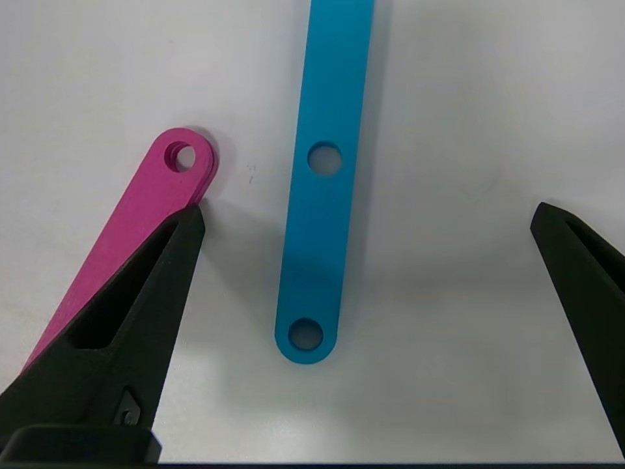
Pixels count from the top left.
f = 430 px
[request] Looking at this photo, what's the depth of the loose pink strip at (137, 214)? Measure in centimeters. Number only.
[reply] 12.4
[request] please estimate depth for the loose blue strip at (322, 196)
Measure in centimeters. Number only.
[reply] 12.1
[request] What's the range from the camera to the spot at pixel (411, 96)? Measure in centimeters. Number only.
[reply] 12.7
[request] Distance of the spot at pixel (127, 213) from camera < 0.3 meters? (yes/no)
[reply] Yes.
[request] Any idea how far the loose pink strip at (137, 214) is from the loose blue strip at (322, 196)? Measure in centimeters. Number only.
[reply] 5.3
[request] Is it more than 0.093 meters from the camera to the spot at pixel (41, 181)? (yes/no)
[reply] Yes.
